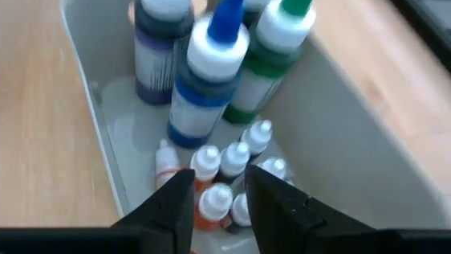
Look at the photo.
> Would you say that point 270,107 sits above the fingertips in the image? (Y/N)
Y
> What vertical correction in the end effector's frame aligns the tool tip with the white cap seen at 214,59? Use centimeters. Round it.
4 centimeters up
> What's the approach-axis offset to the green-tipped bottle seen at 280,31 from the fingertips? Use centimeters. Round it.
~5 centimeters
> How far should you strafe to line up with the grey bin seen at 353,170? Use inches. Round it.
3 inches to the right
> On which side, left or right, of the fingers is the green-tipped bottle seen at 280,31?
right
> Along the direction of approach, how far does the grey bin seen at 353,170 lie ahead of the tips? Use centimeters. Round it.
~4 centimeters
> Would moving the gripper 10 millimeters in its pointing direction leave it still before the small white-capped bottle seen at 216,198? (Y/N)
Y
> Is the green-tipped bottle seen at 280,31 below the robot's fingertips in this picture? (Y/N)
N
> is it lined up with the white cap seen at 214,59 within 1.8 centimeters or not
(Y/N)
N
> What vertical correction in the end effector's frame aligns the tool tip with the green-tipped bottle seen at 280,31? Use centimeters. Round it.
6 centimeters up
